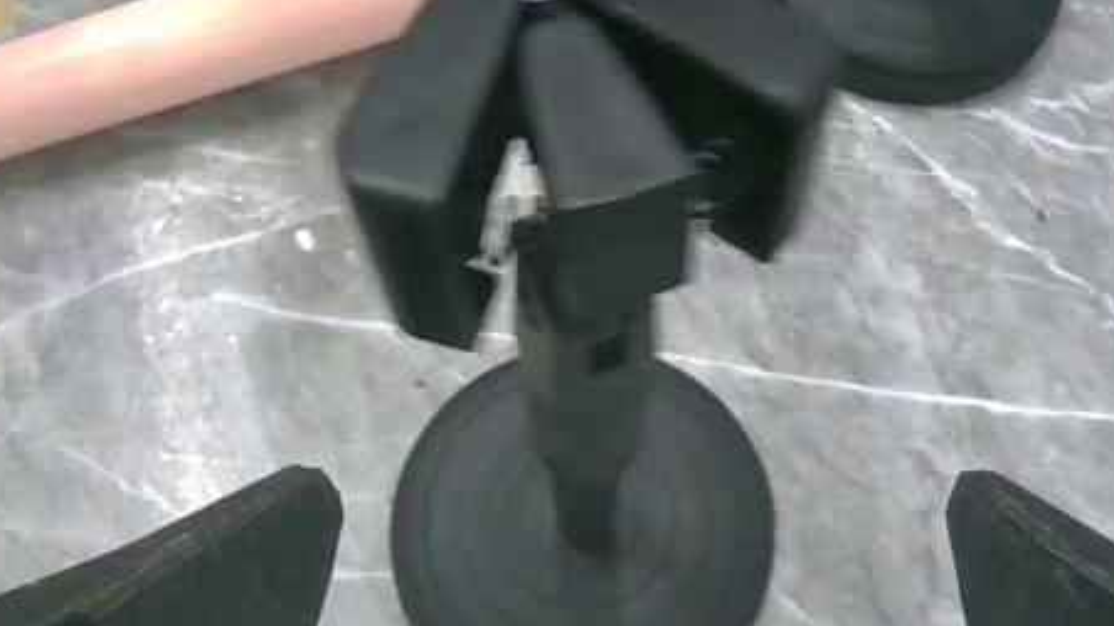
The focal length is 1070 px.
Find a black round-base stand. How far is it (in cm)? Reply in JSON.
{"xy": [580, 523], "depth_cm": 28.2}
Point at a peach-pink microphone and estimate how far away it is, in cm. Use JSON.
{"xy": [166, 40], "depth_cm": 32.3}
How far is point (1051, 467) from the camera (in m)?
0.331
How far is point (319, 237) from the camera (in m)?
0.337
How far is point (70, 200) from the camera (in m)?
0.335
